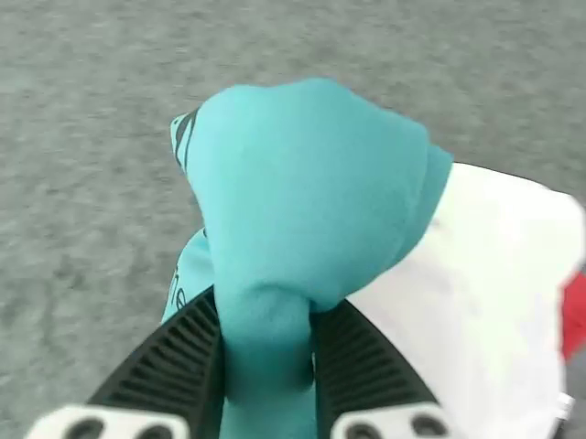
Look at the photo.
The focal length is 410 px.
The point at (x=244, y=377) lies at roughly 11.0 centimeters from the camera.
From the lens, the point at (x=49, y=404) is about 25.3 centimeters away.
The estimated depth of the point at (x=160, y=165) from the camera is 30.4 centimeters.
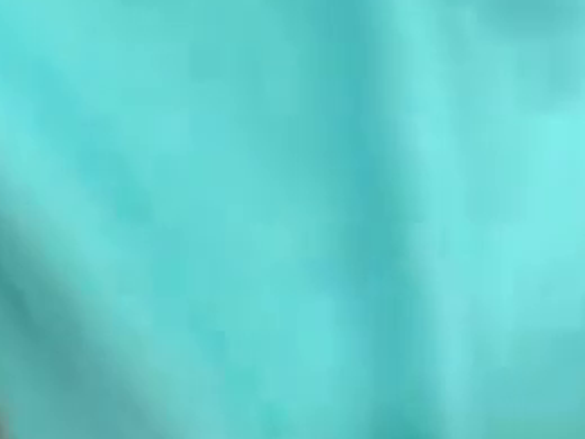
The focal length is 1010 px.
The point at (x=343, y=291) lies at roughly 13.1 centimeters from the camera.
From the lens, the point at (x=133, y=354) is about 13.4 centimeters away.
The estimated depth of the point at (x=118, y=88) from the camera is 12.7 centimeters.
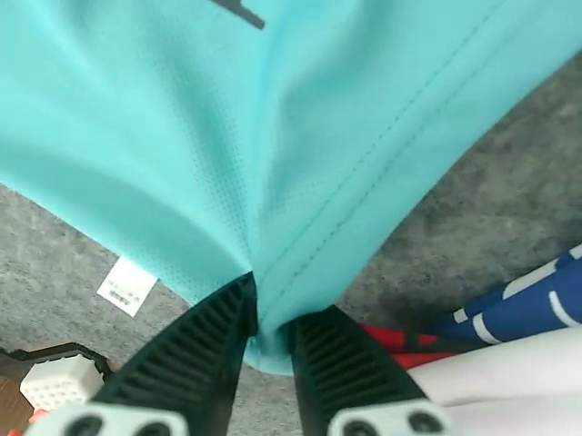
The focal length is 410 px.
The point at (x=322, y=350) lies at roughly 9.8 centimeters from the camera.
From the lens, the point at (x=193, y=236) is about 14.3 centimeters away.
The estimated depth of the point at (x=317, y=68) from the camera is 10.3 centimeters.
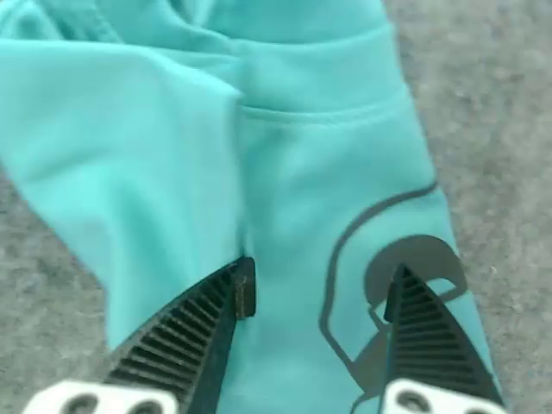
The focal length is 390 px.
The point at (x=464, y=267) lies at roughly 16.2 centimeters from the camera.
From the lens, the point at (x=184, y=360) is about 8.6 centimeters away.
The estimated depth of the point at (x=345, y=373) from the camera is 15.2 centimeters.
